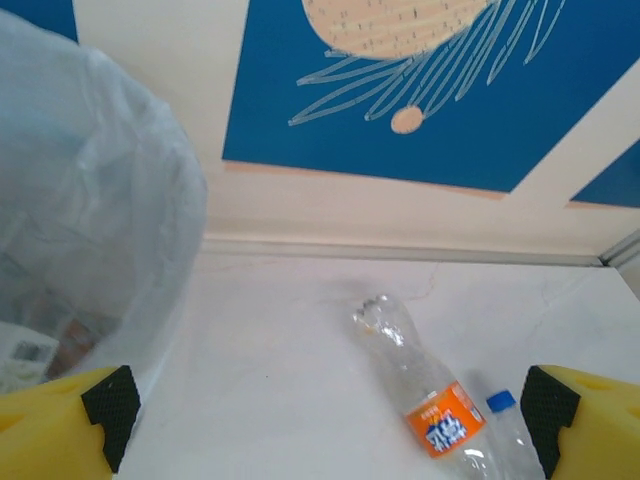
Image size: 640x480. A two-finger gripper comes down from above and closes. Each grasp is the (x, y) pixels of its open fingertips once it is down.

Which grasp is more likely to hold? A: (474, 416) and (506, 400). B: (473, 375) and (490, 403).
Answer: A

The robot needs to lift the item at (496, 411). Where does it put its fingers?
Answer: [[480, 390], [501, 426]]

